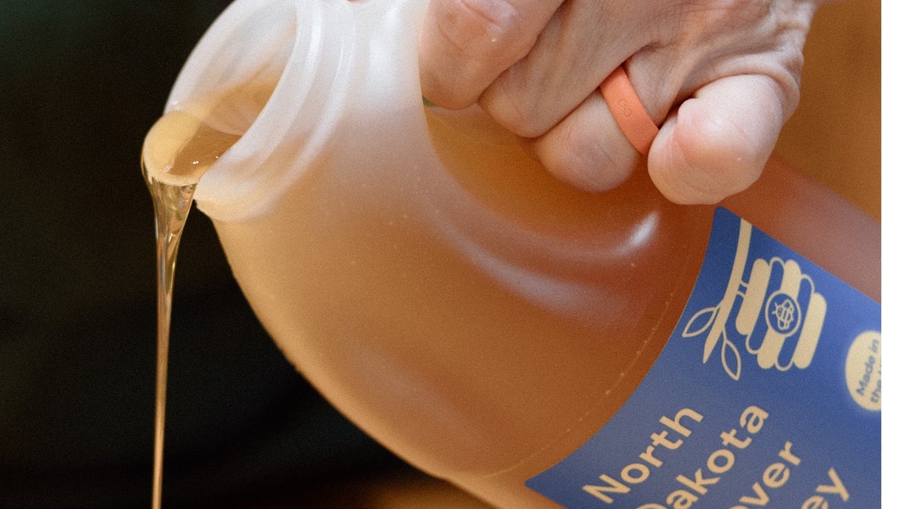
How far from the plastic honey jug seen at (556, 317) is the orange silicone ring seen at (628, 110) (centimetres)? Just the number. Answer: 5.0
